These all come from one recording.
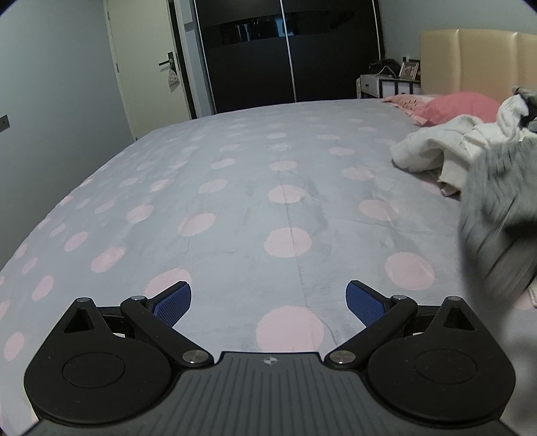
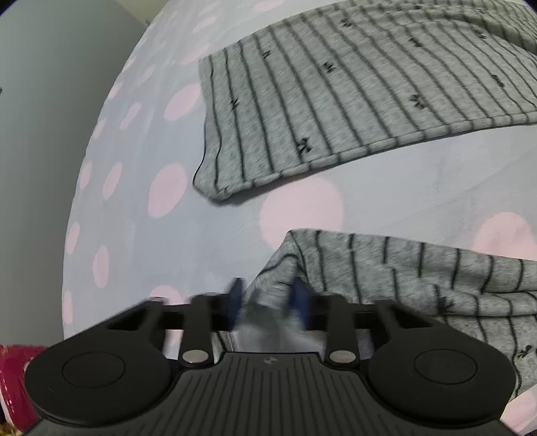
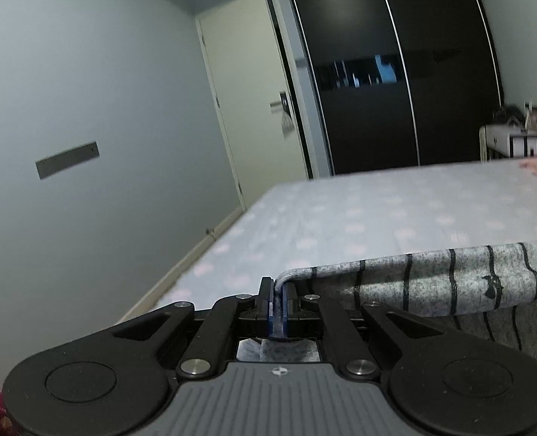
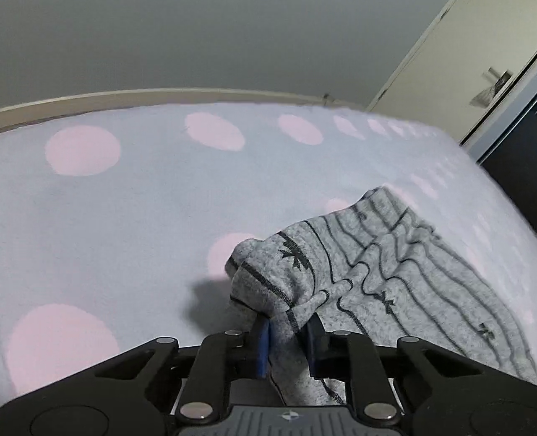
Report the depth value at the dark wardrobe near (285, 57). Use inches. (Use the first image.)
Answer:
The camera is 77.4 in from the dark wardrobe near (285, 57).
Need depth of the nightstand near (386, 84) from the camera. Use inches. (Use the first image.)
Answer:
56.1 in from the camera.
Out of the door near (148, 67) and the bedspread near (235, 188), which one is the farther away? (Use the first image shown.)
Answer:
Farther: the door
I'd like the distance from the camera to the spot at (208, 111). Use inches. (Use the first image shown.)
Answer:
The depth is 88.6 in.
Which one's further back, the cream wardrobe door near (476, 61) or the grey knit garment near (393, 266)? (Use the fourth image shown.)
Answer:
My answer is the cream wardrobe door.
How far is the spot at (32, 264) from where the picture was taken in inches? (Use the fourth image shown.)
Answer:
That's 6.1 in.
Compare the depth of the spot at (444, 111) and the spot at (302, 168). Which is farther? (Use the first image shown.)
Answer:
The spot at (444, 111) is deeper.
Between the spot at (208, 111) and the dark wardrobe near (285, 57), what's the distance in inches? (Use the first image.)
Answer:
About 36.3 in apart.
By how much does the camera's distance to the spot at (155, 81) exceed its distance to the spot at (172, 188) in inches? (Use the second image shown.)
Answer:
Roughly 5.2 in farther from the camera.
